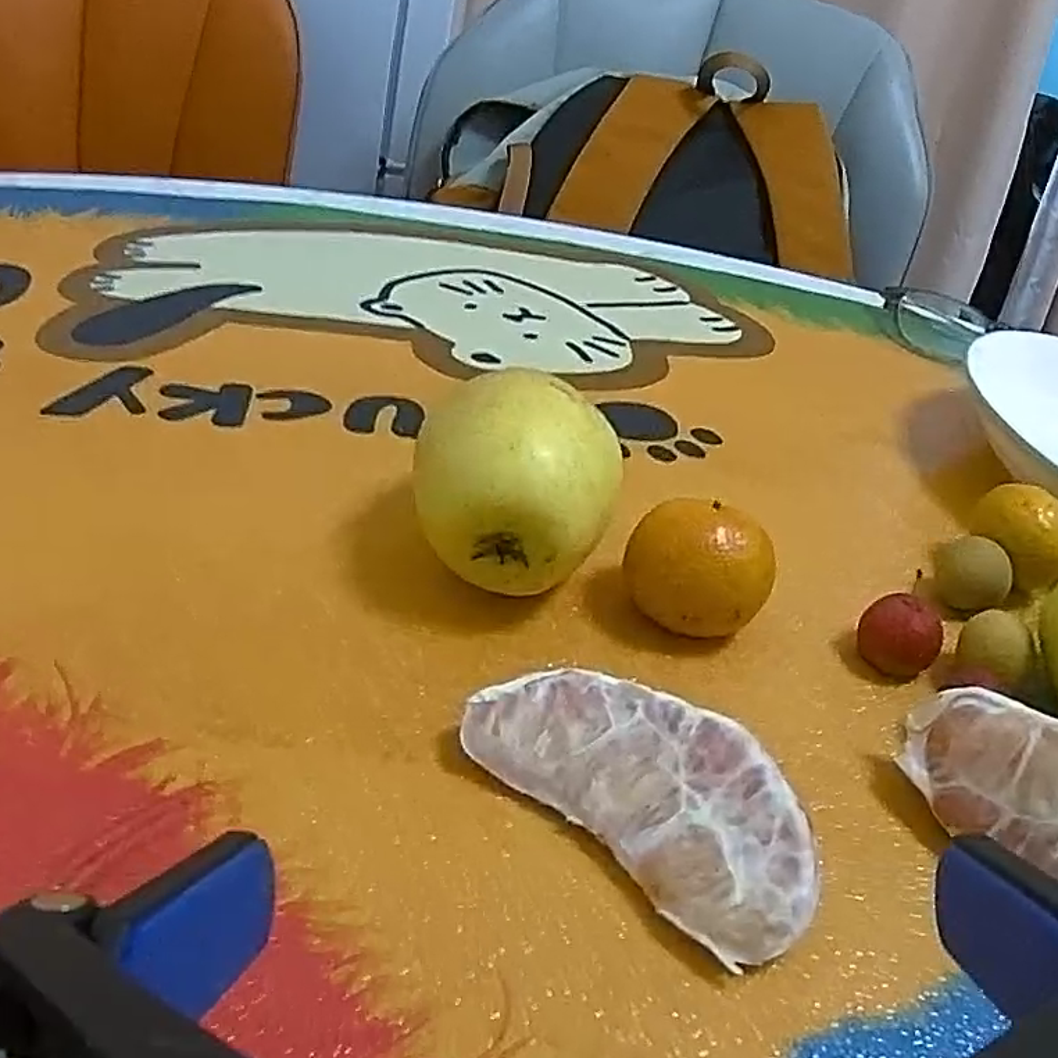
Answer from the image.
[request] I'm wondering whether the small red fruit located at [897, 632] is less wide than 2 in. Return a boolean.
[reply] true
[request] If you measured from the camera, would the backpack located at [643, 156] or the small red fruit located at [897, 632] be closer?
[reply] small red fruit
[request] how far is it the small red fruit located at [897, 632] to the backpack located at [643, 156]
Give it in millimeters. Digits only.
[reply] 621
